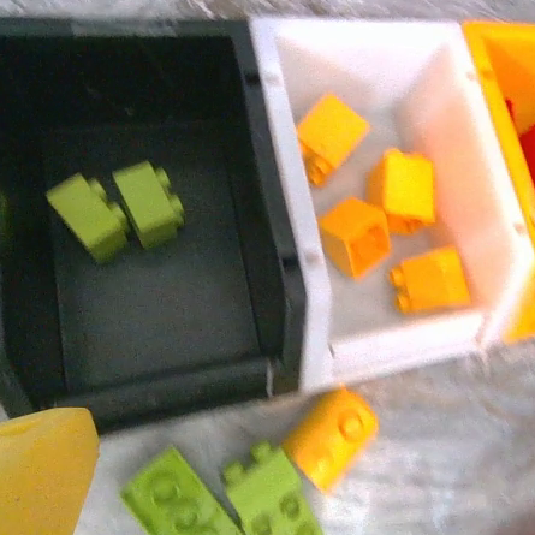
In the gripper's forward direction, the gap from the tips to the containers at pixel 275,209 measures 125 mm.
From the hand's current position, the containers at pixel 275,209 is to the left.
